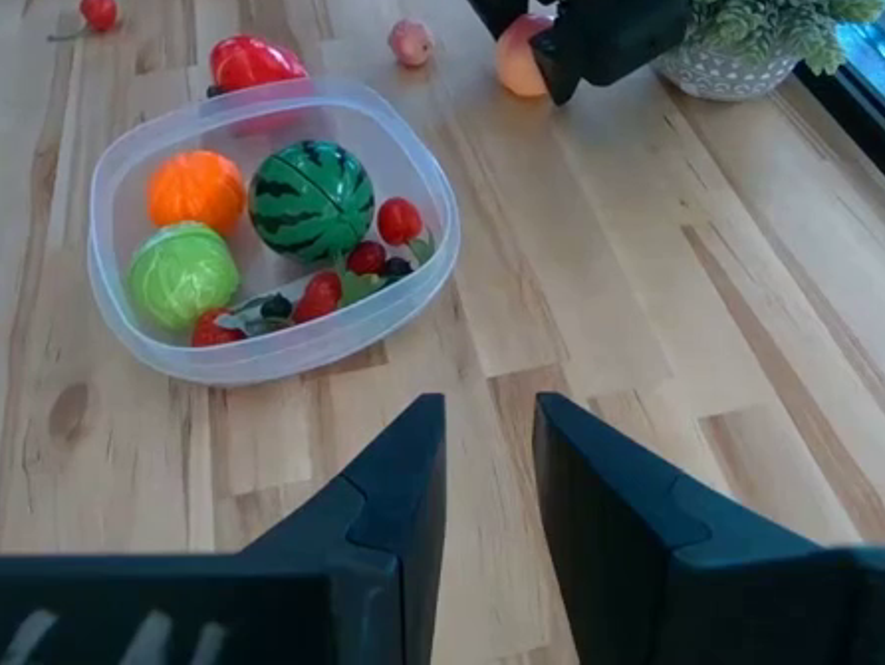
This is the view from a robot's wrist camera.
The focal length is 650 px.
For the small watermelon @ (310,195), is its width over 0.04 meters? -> Yes.
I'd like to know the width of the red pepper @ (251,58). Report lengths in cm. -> 5.0 centimeters.
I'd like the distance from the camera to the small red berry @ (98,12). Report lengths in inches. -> 18.7 inches.
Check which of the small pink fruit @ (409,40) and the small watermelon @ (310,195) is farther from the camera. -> The small pink fruit.
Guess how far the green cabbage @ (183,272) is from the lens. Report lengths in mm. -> 294 millimeters.
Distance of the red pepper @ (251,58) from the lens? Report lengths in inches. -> 15.1 inches.
